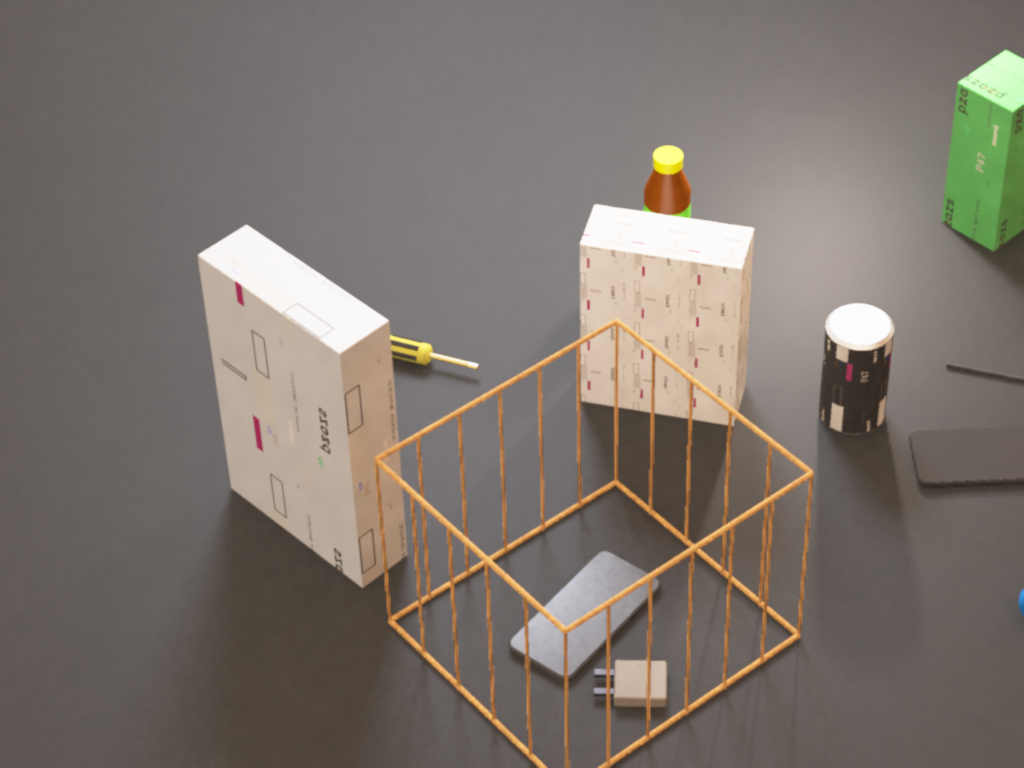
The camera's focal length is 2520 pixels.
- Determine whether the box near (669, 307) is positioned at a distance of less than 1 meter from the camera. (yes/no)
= no
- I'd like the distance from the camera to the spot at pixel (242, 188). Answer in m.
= 2.81
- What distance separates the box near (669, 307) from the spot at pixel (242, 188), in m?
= 0.61
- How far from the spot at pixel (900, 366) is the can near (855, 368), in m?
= 0.15
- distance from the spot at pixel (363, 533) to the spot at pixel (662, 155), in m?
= 0.54
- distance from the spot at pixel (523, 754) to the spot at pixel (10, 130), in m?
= 1.09
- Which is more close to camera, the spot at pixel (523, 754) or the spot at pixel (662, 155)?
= spot at pixel (523, 754)
